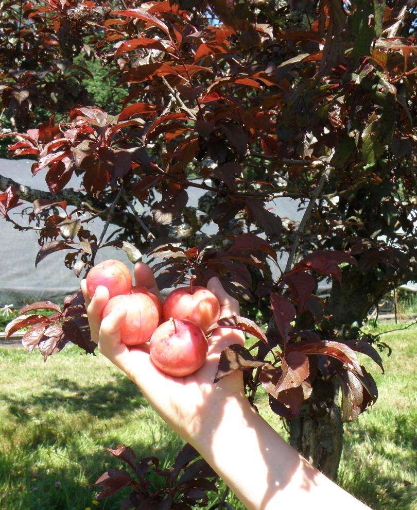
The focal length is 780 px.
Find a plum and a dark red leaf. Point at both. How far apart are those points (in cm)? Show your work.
Plum: pixel (178, 347), depth ≈ 62.2 cm
Dark red leaf: pixel (328, 351), depth ≈ 58.0 cm
Offset across the image ≈ 11.4 cm
Depth offset = 62.2 − 58.0 = 4.2 cm
Distance = √(offset across the image² + depth offset²) = √(11.4² + 4.2²) = 12.1 cm
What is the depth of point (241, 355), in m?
0.582
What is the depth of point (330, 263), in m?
0.675
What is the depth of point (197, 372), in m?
0.649
